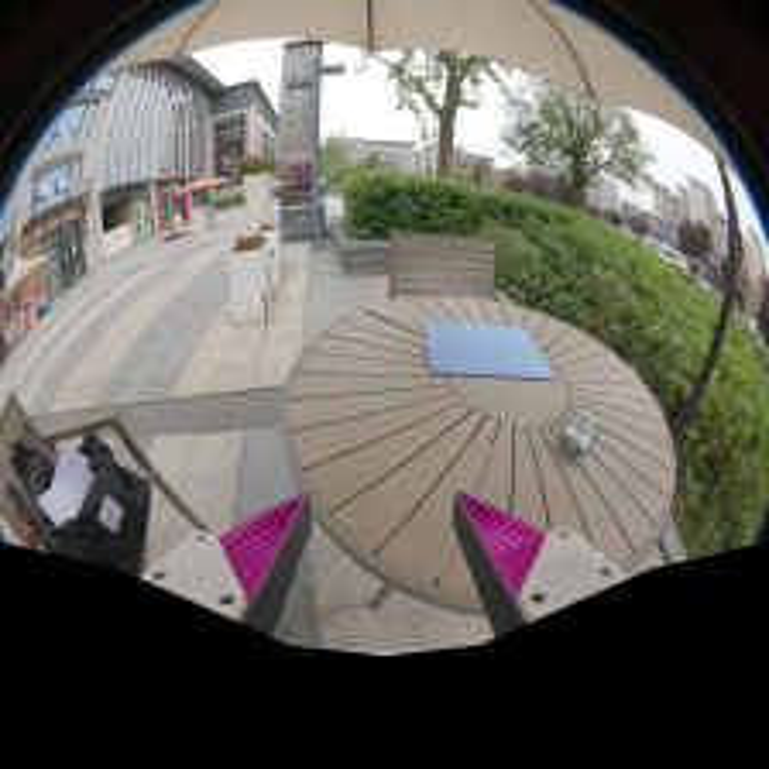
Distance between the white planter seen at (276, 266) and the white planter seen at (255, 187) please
About 275.9 centimeters
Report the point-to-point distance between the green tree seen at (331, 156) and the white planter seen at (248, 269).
About 379.8 centimeters
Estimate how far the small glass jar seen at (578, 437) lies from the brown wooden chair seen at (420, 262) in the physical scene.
About 104.5 centimeters
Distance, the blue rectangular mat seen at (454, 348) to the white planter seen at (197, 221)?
About 822.0 centimeters
